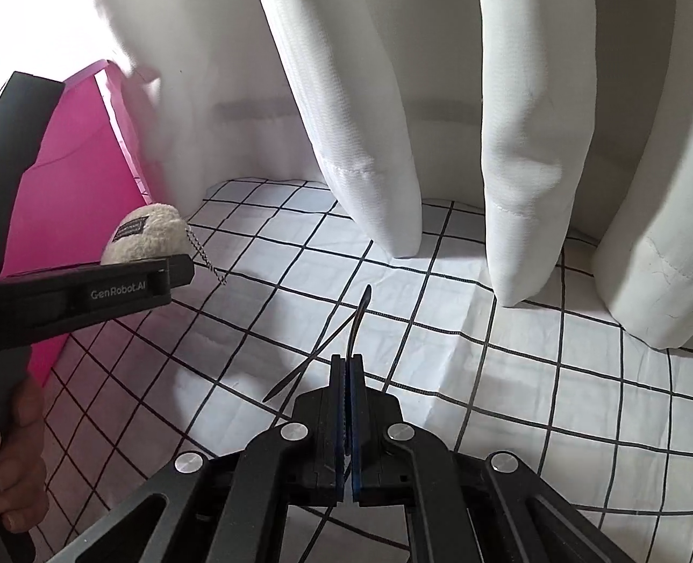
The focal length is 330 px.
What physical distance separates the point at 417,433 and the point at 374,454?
0.012m

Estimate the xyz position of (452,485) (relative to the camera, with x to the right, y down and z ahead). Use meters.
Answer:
(0.022, 0.043, 0.057)

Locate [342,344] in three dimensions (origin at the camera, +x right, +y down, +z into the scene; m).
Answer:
(-0.002, 0.037, 0.189)

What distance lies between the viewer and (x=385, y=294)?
0.207 metres

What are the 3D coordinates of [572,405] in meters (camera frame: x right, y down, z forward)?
(0.124, 0.067, 0.140)

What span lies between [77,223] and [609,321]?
42.3 cm

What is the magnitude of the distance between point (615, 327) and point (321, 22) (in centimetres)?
24.1

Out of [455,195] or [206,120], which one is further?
[206,120]

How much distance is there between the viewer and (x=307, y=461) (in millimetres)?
72

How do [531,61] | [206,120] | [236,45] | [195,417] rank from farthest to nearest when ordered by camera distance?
[206,120] → [236,45] → [195,417] → [531,61]

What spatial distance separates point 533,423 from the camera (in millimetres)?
140

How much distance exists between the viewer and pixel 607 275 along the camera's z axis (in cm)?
16.7

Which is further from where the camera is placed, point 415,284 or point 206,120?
point 206,120

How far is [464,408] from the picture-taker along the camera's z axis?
0.153 m

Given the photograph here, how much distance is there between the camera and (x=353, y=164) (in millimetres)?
181

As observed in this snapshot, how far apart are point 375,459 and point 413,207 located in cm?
16.1

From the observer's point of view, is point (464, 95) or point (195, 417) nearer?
point (195, 417)

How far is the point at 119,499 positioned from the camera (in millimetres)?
134

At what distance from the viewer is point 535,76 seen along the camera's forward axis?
9.3cm

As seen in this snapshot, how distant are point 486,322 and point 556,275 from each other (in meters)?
0.069

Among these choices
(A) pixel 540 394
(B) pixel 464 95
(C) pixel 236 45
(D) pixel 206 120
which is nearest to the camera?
(A) pixel 540 394

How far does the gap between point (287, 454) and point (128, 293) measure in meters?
0.083

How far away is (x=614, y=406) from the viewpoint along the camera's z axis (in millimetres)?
132
